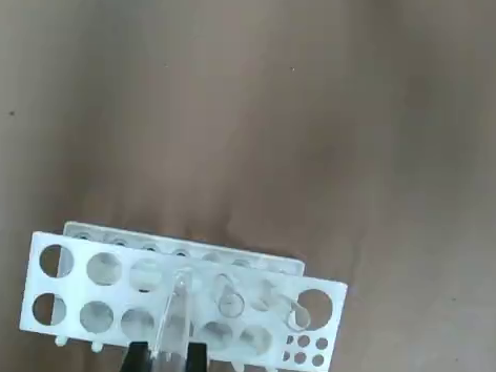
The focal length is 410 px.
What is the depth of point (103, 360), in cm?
38.2
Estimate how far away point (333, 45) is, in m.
0.363
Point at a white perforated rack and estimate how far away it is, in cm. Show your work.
Pixel: (110, 289)
Edges: (27, 277), (336, 329)
Apparent size = sqrt((336 - 27)**2 + (329 - 277)**2) = 313 px
Real size ~ 21.9 cm
Distance = focal length * real size / apparent size = 410 * 21.9 / 313 = 28.7 cm
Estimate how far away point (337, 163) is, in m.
0.374
